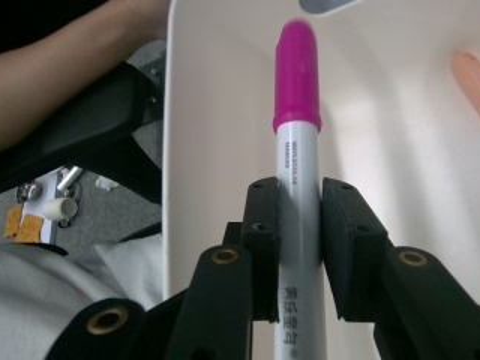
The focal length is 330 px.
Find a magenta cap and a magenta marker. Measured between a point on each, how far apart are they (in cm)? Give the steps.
Magenta cap: pixel (296, 51), depth ≈ 13.3 cm
Magenta marker: pixel (300, 335), depth ≈ 8.4 cm
Offset across the image ≈ 9.3 cm
Depth offset = 13.3 - 8.4 = 4.9 cm
Total distance = √(offset across the image² + depth offset²) = √(9.3² + 4.9²) = 10.5 cm
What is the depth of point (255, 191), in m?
0.095
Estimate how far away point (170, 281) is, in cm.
9.3
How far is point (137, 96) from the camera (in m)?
0.326
